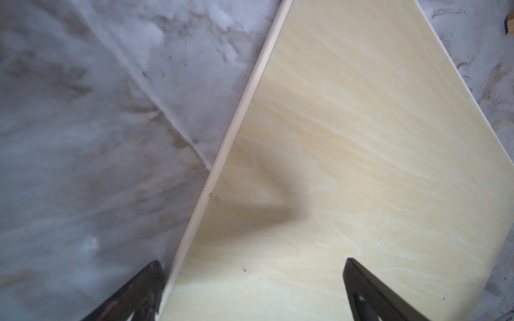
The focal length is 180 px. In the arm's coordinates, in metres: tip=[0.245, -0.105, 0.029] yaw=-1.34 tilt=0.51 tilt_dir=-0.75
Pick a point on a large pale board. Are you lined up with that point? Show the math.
Large pale board: at (368, 169)
Spot straight below the gripper: (242, 249)
Gap right in the picture ~ 0.104 m
Gap up in the picture ~ 0.038 m
Picture right, in the arm's axes = (cos(yaw), sin(yaw)) = (cos(-1.34), sin(-1.34)) = (0.229, -0.973)
Picture up, in the arm's axes = (-sin(yaw), cos(yaw)) = (0.973, 0.229)
Move = gap right * picture right + gap up * picture up = 0.104 * (0.229, -0.973) + 0.038 * (0.973, 0.229) = (0.061, -0.092) m
Target = tip + move = (0.245, -0.105) + (0.061, -0.092) = (0.306, -0.197) m
Distance to move = sqrt(0.061**2 + (-0.092)**2) = 0.110 m
Lined up (within 0.02 m)? 0.110 >= 0.02, so no
